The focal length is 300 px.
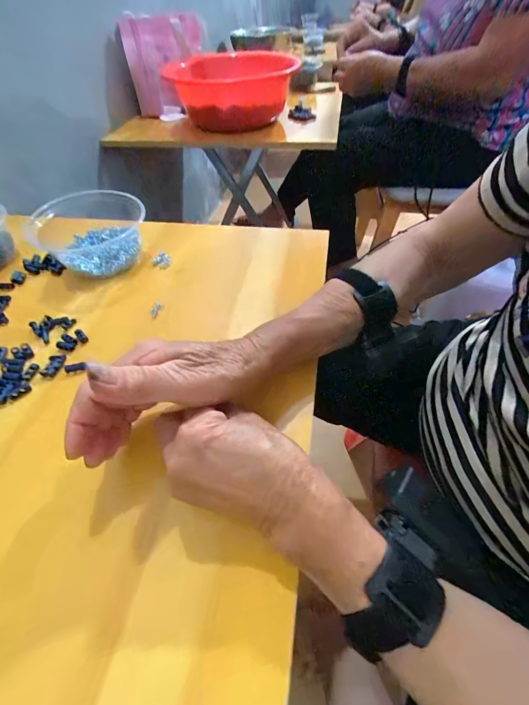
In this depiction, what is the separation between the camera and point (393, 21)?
135.6cm

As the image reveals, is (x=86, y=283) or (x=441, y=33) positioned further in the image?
(x=441, y=33)

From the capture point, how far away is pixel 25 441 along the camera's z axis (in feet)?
0.87

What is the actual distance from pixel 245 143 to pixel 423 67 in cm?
42.4

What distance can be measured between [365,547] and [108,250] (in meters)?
0.43

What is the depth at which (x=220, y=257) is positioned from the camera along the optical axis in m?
0.43

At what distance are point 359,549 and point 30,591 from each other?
212 millimetres

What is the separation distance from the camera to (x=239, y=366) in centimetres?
21.3

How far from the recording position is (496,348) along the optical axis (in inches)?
9.53

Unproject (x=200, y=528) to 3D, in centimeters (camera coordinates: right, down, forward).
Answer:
(-4.5, 12.4, 21.1)

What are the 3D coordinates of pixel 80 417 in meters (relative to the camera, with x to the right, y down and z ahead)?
(-0.119, 0.042, 0.193)

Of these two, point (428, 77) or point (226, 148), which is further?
point (226, 148)

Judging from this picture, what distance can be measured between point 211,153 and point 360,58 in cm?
41.3

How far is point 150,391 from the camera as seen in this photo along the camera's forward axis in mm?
182

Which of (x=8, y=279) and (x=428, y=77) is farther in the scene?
(x=428, y=77)

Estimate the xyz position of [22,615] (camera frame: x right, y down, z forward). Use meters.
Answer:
(-0.151, 0.164, 0.187)

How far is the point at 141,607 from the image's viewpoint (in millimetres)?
188

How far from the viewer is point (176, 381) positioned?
18.8cm

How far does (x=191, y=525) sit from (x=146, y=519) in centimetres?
3.4

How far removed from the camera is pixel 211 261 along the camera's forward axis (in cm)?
42.6

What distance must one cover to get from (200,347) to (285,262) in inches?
11.88

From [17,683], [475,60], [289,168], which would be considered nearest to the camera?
[17,683]

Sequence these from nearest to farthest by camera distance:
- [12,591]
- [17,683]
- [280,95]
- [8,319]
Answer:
[17,683]
[12,591]
[8,319]
[280,95]
